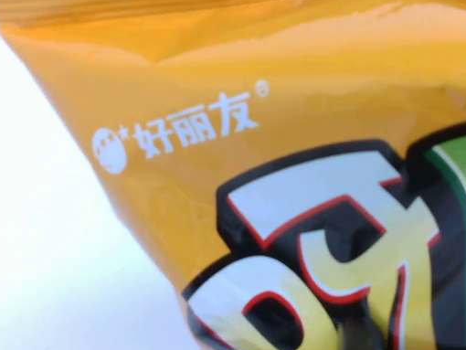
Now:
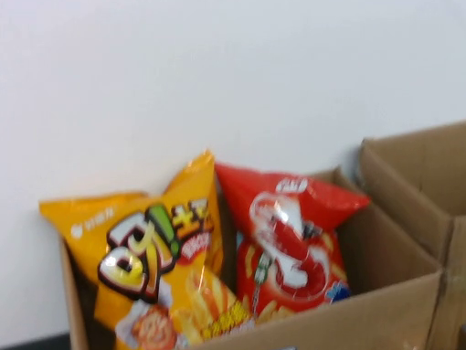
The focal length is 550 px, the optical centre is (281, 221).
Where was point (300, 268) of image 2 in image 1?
out of view
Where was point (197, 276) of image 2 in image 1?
out of view
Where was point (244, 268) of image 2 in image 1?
out of view
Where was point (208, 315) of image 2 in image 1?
out of view
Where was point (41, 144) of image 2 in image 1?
out of view
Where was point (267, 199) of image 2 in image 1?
out of view
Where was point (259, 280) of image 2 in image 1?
out of view
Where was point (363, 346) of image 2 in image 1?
out of view
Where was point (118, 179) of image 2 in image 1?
out of view
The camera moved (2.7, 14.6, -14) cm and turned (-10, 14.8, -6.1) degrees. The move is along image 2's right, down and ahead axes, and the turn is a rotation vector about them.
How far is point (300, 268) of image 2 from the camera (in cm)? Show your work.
Match in image 1: out of view, so can't triangulate
Depth ≈ 55.2 cm
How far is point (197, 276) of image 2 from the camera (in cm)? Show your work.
Match in image 1: out of view, so can't triangulate
Depth ≈ 48.8 cm
